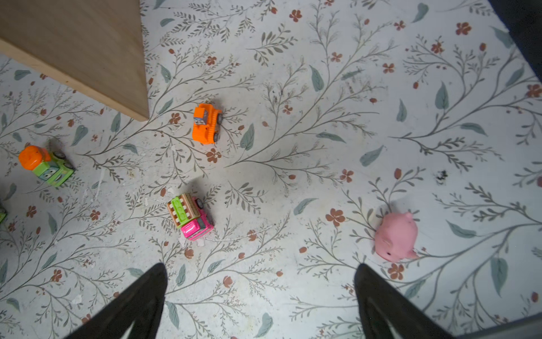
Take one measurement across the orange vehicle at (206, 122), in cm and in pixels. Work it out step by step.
Physical size ≈ 4.5 cm
Opposite edges: (202, 142), (210, 104)
Apparent size = √((210 − 202)² + (142 − 104)²) = 39 px
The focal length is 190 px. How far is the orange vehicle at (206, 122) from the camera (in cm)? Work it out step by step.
Distance = focal length × physical size ÷ apparent size = 190 × 4.5 ÷ 39 = 21.9 cm
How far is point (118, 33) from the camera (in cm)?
23.9
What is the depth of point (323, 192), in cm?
22.1
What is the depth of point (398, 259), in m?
0.184
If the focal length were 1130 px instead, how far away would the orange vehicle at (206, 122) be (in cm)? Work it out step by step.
Distance = focal length × physical size ÷ apparent size = 1130 × 4.5 ÷ 39 = 130.4 cm
